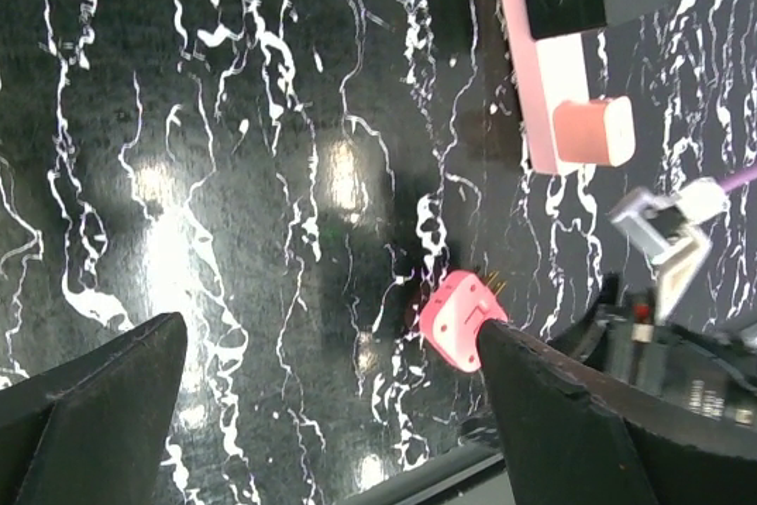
<question>What is the projected distance from the fingertips to the plug near (458, 318) along the approach direction? Round it.</question>
<answer>14 cm</answer>
<question>The pink power strip near (550, 68): still ahead of the fingertips after they advance 17 cm in the direction they face? Answer yes or no.</question>
<answer>yes</answer>
<question>Please report the left/right offset of the plug near (458, 318) from the gripper. Round it.</question>
<answer>8 cm right</answer>
<question>Where is the pink power strip near (550, 68) left-right relative to the gripper fingers, and how far? Round it.</question>
<answer>14 cm right</answer>
